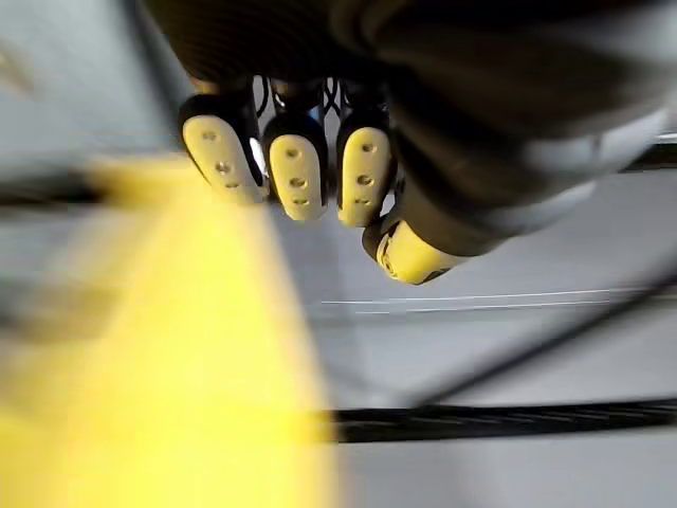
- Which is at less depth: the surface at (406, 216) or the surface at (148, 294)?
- the surface at (406, 216)
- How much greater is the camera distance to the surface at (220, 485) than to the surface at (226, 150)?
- 31 mm
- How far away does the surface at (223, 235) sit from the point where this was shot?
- 183 mm
